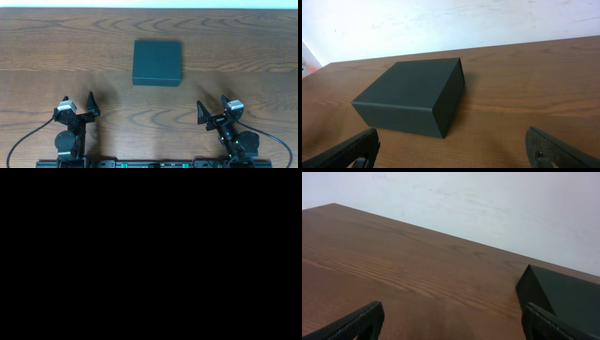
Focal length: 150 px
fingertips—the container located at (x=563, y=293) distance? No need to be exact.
Distance is 31 centimeters.
